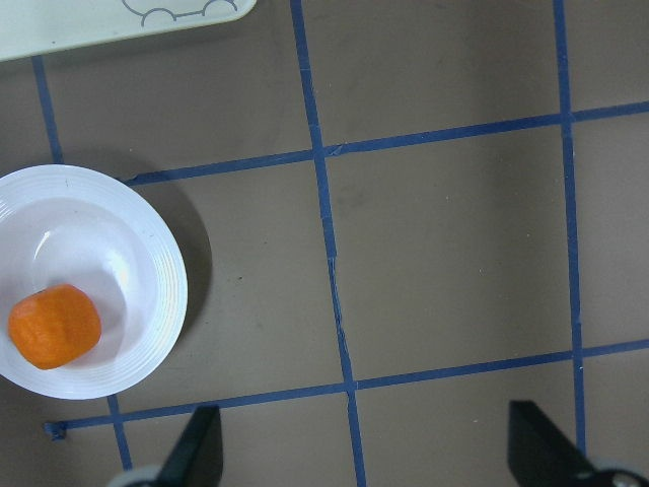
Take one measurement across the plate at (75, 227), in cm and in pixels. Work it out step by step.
True size ≈ 21.9 cm
Opposite edges: (93, 170), (93, 397)
Size in pixels = 397 - 170 = 227 px
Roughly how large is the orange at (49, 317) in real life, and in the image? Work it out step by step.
True size ≈ 6.9 cm
Opposite edges: (37, 292), (71, 360)
Size in pixels = sqrt((71 - 37)^2 + (360 - 292)^2) = 76 px
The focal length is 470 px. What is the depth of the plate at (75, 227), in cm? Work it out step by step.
Depth = focal length * true size / size in pixels = 470 * 21.9 / 227 = 45.3 cm
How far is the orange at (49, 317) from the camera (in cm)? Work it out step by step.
Depth = focal length * true size / size in pixels = 470 * 6.9 / 76 = 42.7 cm
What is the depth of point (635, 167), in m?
0.461
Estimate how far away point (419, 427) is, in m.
0.504
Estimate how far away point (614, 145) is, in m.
0.456
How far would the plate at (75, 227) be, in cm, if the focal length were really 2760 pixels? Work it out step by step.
Depth = focal length * true size / size in pixels = 2760 * 21.9 / 227 = 266.3 cm
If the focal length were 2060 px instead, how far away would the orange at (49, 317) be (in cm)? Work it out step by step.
Depth = focal length * true size / size in pixels = 2060 * 6.9 / 76 = 187.0 cm
